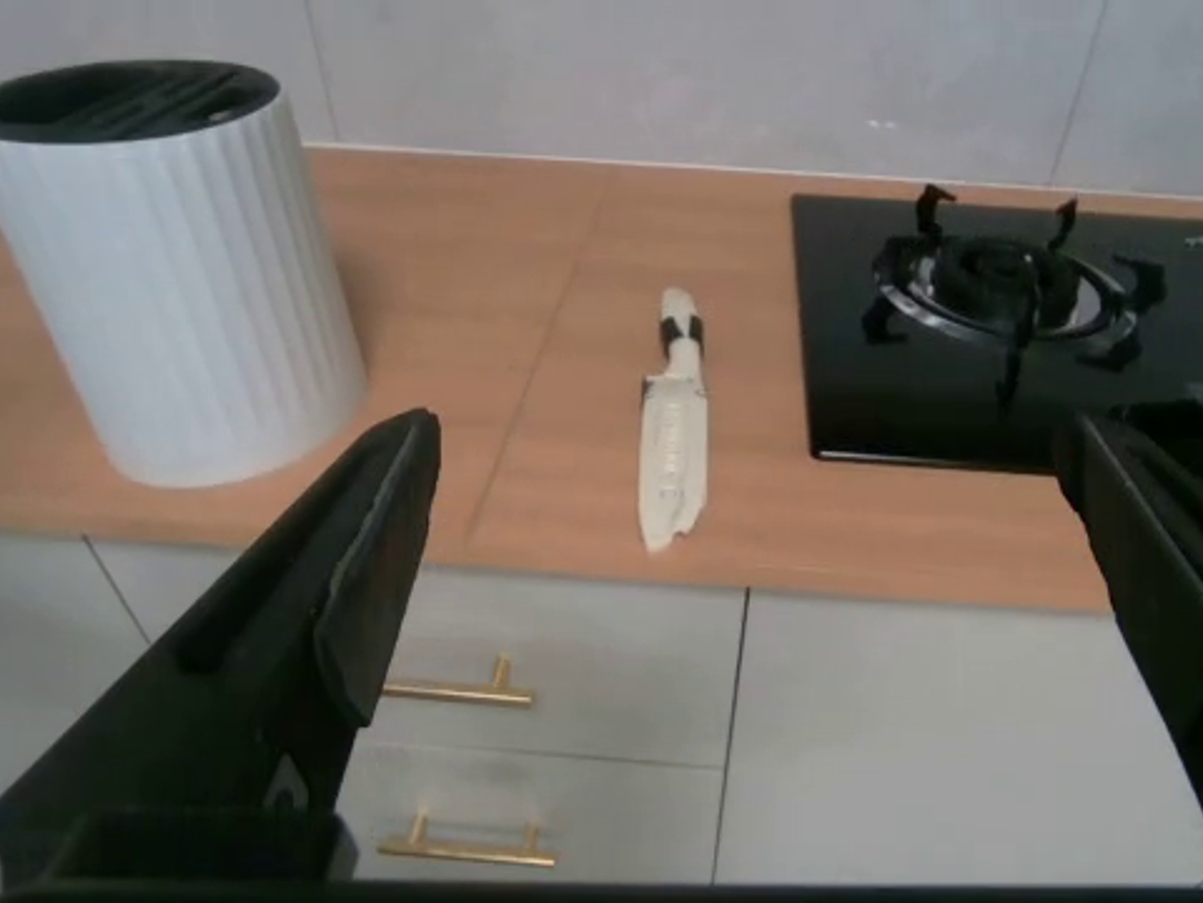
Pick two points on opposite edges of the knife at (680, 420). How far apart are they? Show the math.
True span ≈ 3.9 cm
Edge pixels: (642, 420), (705, 420)
Span in pixels = 705 - 642 = 63 px
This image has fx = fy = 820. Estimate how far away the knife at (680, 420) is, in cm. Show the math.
Depth = focal length × true span / span in pixels = 820 × 3.9 / 63 = 50.8 cm
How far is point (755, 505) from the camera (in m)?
0.474
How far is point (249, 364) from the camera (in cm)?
43.3
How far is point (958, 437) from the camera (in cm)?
52.8
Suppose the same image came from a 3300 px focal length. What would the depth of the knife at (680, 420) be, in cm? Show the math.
Depth = focal length × true span / span in pixels = 3300 × 3.9 / 63 = 204.3 cm
